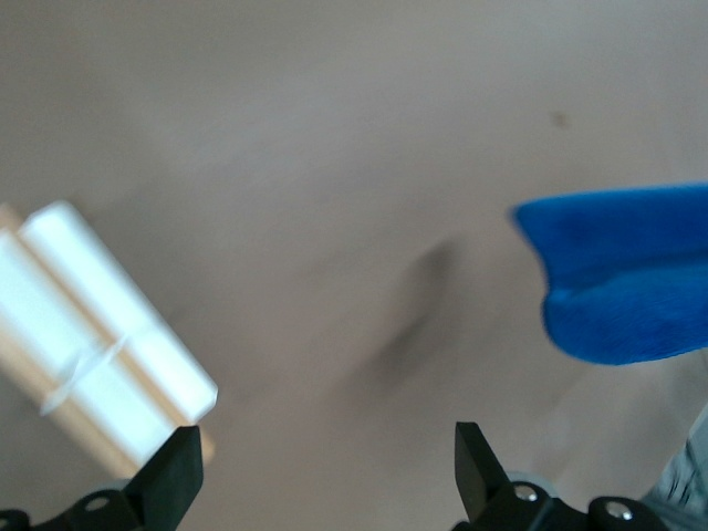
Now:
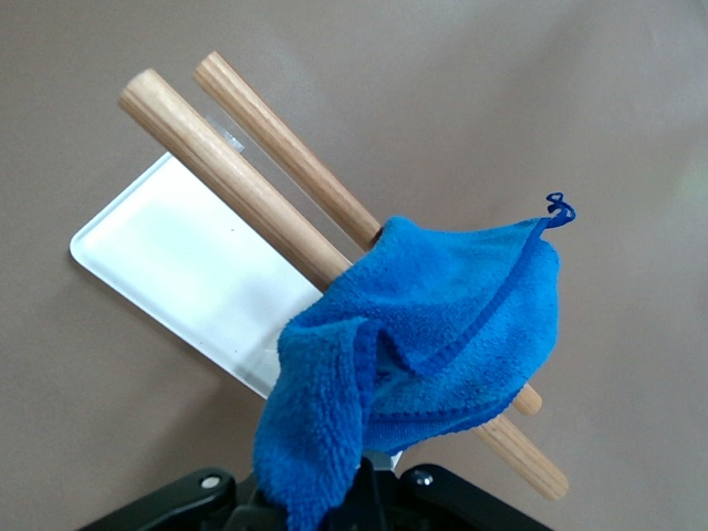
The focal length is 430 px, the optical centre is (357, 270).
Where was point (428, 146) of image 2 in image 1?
[263, 240]
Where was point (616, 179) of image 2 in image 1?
[470, 289]
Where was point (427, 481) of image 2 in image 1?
on the gripper
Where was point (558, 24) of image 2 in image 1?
[454, 147]
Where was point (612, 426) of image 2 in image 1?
[375, 485]
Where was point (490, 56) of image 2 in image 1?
[360, 171]
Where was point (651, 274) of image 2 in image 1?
[477, 375]
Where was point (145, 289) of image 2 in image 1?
out of view
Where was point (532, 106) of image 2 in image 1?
[392, 217]
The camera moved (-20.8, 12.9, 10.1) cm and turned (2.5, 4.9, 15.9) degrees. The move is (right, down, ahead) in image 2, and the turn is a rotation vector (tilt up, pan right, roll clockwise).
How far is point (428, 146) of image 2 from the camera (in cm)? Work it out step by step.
In image 1: (263, 240)
Lens distortion: small
With the camera's turn undone = (263, 240) rotated by (-2.5, -4.9, -15.9) degrees = (222, 291)
Parallax in x = 222 − 428 = -206 px
Pixels from centre = 222 − 357 = -135 px
Depth = (focal length × move right − pixels from centre × move ahead) / parallax = (430 × (-20.8) − (-135) × 10.1) / (-206) = (-8944 − (-1363.5)) / (-206) = -7580.5 / (-206) = 36.8 cm
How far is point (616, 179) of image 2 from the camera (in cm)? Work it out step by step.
In image 1: (470, 289)
Lens distortion: small
With the camera's turn undone = (470, 289) rotated by (-2.5, -4.9, -15.9) degrees = (435, 281)
Parallax in x = 435 − 616 = -181 px
Pixels from centre = 435 − 357 = 78 px
Depth = (focal length × move right − pixels from centre × move ahead) / parallax = (430 × (-20.8) − 78 × 10.1) / (-181) = (-8944 − 787.8) / (-181) = -9731.8 / (-181) = 53.8 cm
